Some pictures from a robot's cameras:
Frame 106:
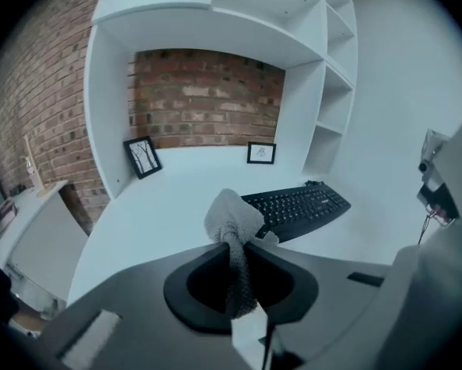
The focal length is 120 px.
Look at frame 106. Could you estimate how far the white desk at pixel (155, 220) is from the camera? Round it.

~10 inches

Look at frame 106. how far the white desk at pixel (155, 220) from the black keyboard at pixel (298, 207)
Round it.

~14 inches

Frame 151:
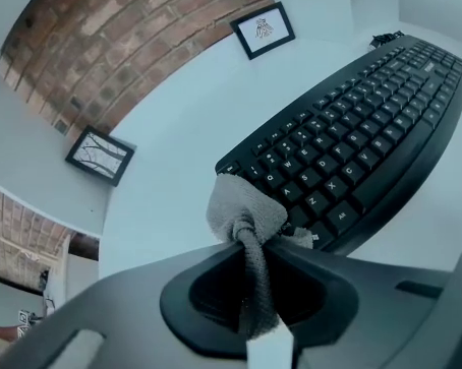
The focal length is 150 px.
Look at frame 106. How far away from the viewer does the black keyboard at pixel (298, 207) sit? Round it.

~12 inches

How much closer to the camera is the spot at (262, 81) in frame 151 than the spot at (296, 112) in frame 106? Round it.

7 inches

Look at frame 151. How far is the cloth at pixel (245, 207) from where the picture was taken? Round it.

~5 inches

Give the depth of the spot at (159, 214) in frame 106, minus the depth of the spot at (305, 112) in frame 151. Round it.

5 inches

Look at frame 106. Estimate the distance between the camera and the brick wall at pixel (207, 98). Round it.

~19 inches

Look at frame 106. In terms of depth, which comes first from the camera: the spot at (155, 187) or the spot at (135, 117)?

the spot at (155, 187)

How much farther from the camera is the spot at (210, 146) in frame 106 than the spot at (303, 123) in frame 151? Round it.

16 inches

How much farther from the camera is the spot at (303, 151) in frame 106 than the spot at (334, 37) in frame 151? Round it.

9 inches

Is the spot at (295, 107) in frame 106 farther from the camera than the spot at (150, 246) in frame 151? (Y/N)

Y

